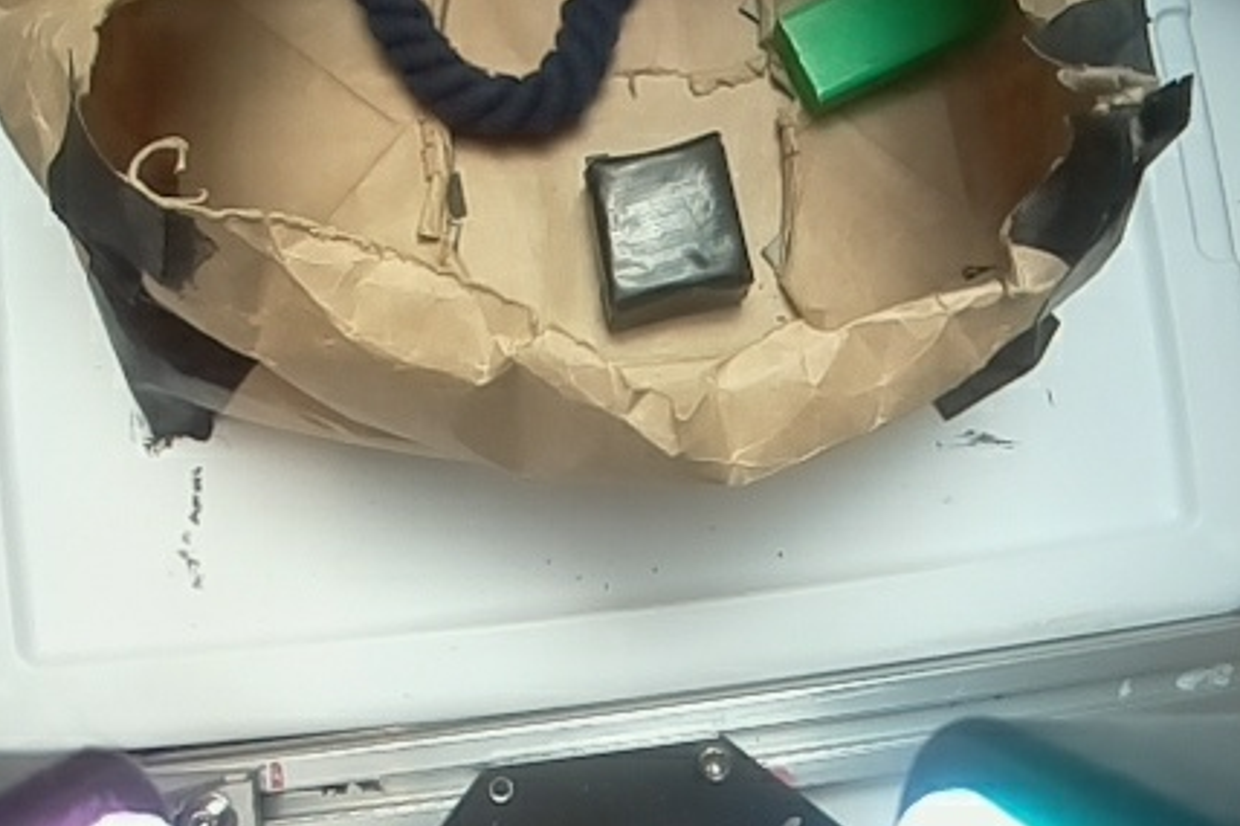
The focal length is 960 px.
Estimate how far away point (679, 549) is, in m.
0.28
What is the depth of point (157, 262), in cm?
17.3
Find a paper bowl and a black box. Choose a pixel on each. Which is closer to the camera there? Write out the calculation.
Paper bowl: pixel (499, 360), depth ≈ 16.8 cm
Black box: pixel (667, 227), depth ≈ 26.9 cm
Comparison: 16.8 < 26.9
Closer: paper bowl
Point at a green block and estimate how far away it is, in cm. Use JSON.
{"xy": [887, 27], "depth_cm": 27.1}
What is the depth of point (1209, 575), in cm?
27.4
